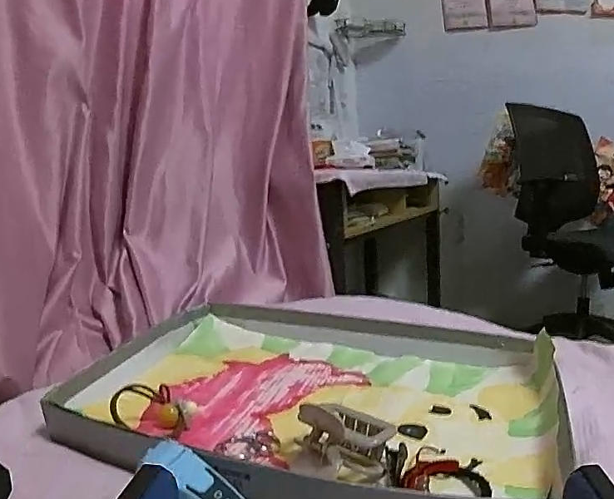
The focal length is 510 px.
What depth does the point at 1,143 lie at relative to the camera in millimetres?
607

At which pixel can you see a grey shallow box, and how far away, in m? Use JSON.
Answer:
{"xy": [279, 498], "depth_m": 0.252}

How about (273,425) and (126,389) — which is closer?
(273,425)

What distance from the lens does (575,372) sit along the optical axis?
0.43 meters

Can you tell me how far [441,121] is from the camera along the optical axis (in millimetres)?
2143

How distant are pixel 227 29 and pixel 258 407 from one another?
1.10 metres

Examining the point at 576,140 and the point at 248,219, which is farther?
the point at 576,140

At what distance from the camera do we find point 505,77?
1.99 meters

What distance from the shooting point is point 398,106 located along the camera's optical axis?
221.6 cm

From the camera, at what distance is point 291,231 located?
1149 millimetres

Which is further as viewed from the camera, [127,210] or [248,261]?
[248,261]

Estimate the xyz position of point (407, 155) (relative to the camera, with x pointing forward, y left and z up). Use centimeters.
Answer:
(191.6, -37.5, 36.5)

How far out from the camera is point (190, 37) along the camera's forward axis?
1.12 m

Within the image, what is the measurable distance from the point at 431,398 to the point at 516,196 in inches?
73.22

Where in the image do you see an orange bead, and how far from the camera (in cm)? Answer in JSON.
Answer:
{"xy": [163, 412], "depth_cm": 34.2}

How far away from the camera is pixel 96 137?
934 mm

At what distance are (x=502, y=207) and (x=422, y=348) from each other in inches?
69.95

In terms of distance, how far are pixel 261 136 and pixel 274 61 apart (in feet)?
0.70

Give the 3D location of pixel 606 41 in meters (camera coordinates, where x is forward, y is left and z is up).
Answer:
(1.764, -1.207, 0.933)
